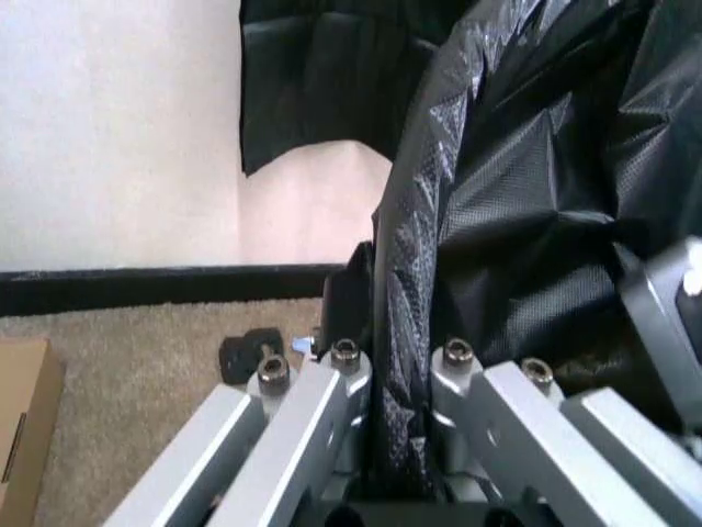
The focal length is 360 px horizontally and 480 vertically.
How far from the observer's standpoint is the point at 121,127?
373 millimetres

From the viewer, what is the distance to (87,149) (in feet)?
1.226

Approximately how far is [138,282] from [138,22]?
254 mm

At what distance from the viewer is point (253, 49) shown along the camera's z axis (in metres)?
0.311

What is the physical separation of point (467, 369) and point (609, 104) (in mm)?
104

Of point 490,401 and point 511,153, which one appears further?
point 511,153

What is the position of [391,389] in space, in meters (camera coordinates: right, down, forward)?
(0.010, 0.023, 0.088)

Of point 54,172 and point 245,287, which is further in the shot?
point 245,287

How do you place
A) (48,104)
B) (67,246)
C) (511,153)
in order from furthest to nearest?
(67,246) > (48,104) > (511,153)

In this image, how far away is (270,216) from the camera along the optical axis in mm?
496

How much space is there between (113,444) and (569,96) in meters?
0.477

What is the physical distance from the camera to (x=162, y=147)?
1.306 feet

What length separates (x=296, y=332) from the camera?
1.806ft

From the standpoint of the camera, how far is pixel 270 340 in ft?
1.727

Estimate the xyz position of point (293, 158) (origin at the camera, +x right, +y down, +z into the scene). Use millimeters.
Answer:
(-71, -103, 461)

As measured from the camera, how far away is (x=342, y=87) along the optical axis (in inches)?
16.23

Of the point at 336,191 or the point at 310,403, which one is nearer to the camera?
the point at 310,403

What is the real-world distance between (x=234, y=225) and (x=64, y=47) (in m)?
0.221

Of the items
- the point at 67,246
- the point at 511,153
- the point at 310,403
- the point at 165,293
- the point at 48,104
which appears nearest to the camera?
the point at 310,403

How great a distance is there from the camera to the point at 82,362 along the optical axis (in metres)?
0.433

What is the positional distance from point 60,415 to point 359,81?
443 mm

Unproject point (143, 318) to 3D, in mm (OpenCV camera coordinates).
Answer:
(-284, 56, 488)

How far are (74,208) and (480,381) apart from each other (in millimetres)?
476
